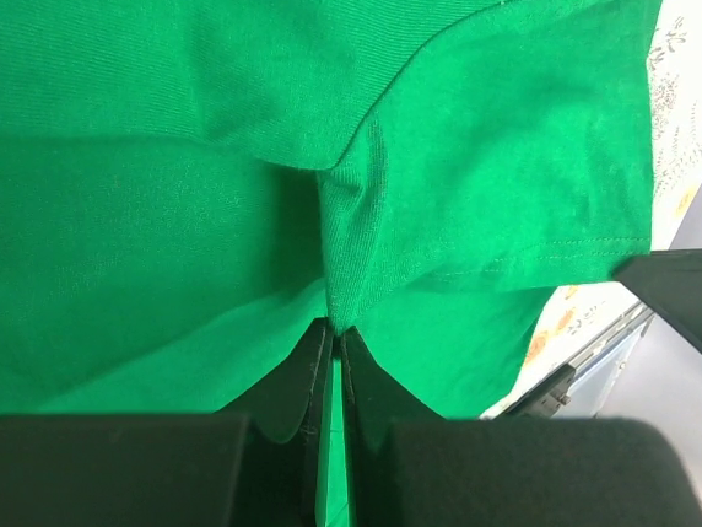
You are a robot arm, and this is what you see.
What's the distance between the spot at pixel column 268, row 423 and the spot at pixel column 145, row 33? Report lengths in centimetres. 8 centimeters
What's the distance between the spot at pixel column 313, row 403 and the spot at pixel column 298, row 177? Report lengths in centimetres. 8 centimeters
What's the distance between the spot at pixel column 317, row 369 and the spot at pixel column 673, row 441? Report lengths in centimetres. 71 centimeters
